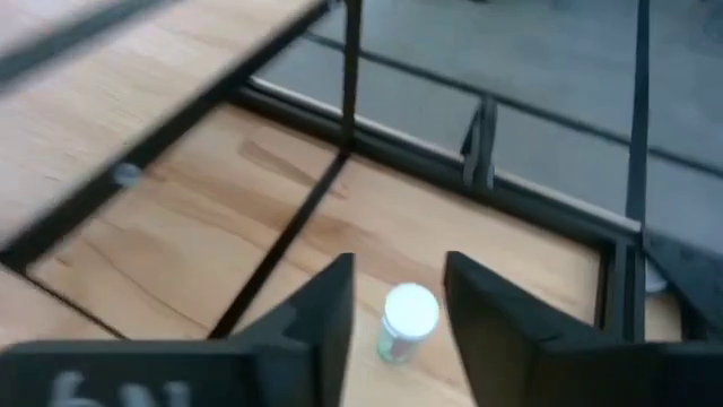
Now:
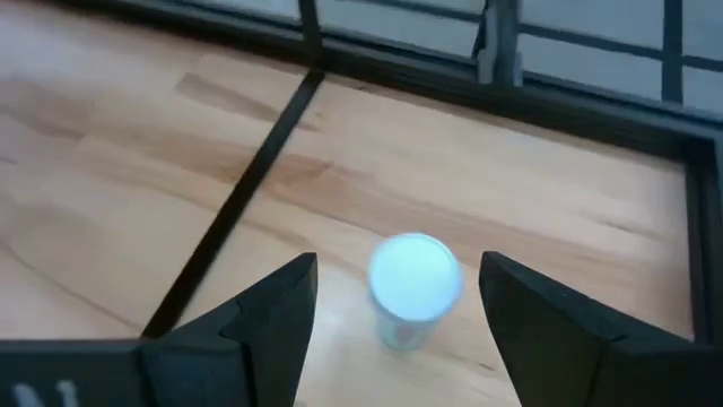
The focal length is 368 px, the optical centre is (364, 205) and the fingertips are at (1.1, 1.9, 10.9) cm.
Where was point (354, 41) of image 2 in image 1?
[377, 136]
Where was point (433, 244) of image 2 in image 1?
[424, 291]
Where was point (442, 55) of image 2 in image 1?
[439, 157]
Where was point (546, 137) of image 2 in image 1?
[507, 224]
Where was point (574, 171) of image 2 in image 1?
[523, 250]
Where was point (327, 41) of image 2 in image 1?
[357, 132]
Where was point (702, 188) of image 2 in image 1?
[607, 272]
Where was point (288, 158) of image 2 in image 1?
[320, 217]
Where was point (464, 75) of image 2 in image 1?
[453, 173]
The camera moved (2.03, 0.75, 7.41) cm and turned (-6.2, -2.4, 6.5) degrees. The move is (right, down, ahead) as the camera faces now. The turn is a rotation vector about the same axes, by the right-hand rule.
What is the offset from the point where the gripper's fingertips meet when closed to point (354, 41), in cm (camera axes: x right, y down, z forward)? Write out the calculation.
Match in image 1: (377, 136)
Lens distortion: small
With the camera's turn undone = (377, 136) rotated by (6.2, 2.4, -6.5) degrees = (383, 92)
Disparity in y = 92 − 41 = 51 px
Pixels from centre = 92 − 205 = -113 px
Depth = (focal length × move down − pixels from centre × move ahead) / disparity = (368 × 0.75 − (-113) × 7.41) / 51 = (276 − (-837.33)) / 51 = 1113.33 / 51 = 21.8 cm
Right of the camera = (x − centre x) × depth / focal length = (354 − 364) × 21.8 / 368 = -0.6 cm
Down from the camera = (y − centre y) × depth / focal length = (41 − 205) × 21.8 / 368 = -9.7 cm
Offset = (right, down, depth) − fingertips = (-0.6, -9.7, 21.8) − (1.1, 1.9, 10.9) = (-1.7, -11.6, 10.9) cm
Between the fingers? no
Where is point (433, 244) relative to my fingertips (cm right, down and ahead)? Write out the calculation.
Match in image 1: (424, 291)
Lens distortion: small
With the camera's turn undone = (424, 291) rotated by (6.2, 2.4, -6.5) degrees = (446, 242)
Disparity in x = 446 − 433 = 13 px
Pixels from centre = 446 − 364 = 82 px
Depth = (focal length × move right − pixels from centre × move ahead) / disparity = (368 × 2.03 − 82 × 7.41) / 13 = (747.04 − 607.62) / 13 = 139.42 / 13 = 10.7 cm
Right of the camera = (x − centre x) × depth / focal length = (433 − 364) × 10.7 / 368 = 2.0 cm
Down from the camera = (y − centre y) × depth / focal length = (244 − 205) × 10.7 / 368 = 1.1 cm
Offset = (right, down, depth) − fingertips = (2.0, 1.1, 10.7) − (1.1, 1.9, 10.9) = (0.9, -0.8, -0.2) cm
Between the fingers? yes
